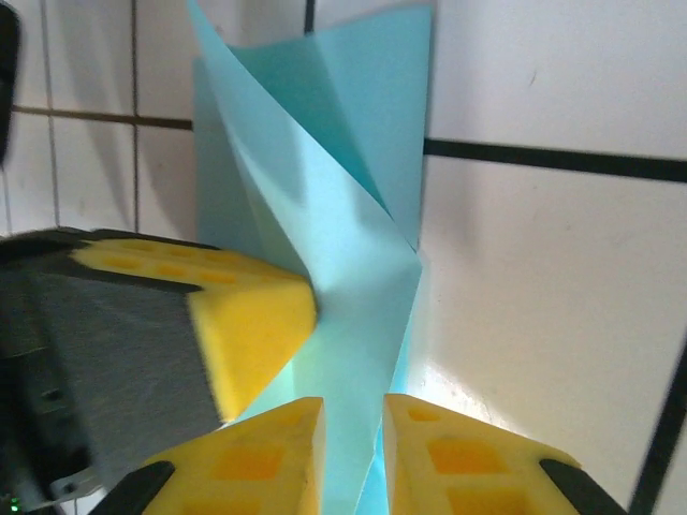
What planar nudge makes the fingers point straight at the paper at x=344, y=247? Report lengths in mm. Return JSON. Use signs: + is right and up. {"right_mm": -2, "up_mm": 24}
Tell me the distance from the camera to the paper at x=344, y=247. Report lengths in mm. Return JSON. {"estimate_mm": 117}
